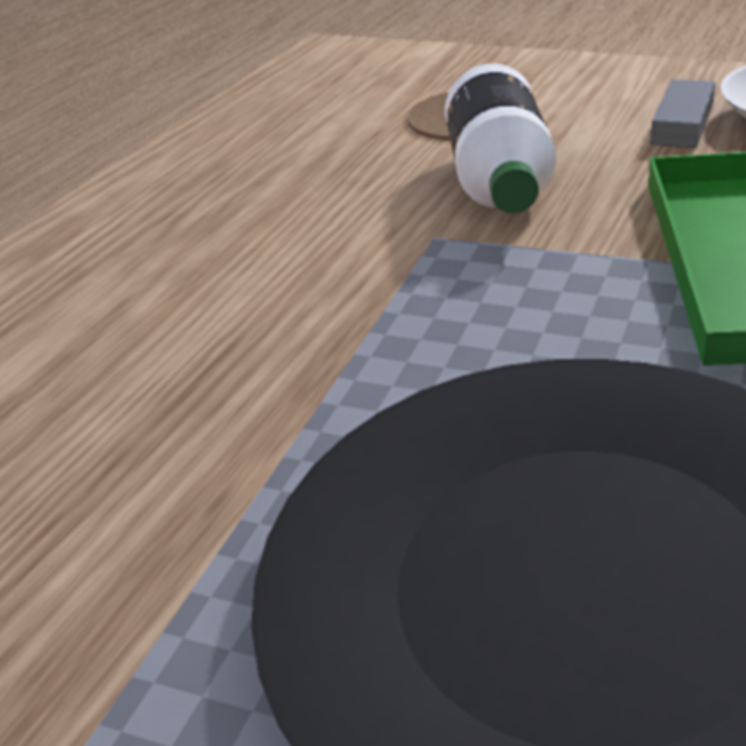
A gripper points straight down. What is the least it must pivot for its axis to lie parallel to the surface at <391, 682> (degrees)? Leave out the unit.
73
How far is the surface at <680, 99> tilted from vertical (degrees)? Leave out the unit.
90
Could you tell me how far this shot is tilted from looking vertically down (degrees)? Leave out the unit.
53
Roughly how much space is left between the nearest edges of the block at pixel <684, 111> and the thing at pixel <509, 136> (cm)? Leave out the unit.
8
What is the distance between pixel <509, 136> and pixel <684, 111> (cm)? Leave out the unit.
18
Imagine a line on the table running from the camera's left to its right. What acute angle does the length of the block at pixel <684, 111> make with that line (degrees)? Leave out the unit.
66
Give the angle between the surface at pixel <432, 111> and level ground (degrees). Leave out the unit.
0
